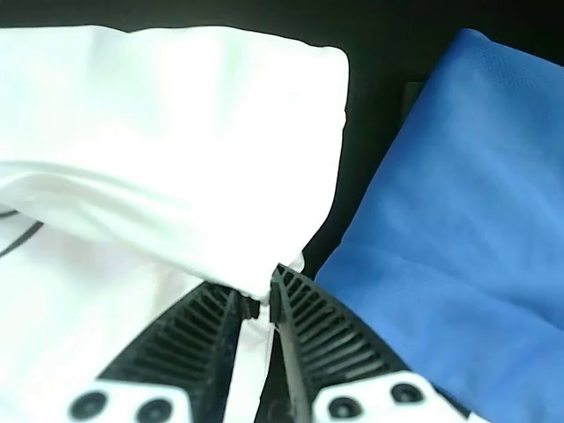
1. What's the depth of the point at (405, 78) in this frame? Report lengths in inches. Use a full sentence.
The distance from the camera to the point at (405, 78) is 9.2 inches.
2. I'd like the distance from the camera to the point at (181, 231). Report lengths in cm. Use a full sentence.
From the viewpoint of this photo, the point at (181, 231) is 12.8 centimetres away.
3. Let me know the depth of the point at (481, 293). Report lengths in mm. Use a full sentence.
In camera coordinates, the point at (481, 293) has a depth of 143 millimetres.
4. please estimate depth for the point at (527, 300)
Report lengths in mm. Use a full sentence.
In camera coordinates, the point at (527, 300) has a depth of 147 millimetres.
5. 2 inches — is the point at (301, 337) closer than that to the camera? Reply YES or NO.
NO
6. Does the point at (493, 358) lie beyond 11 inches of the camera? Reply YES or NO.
NO
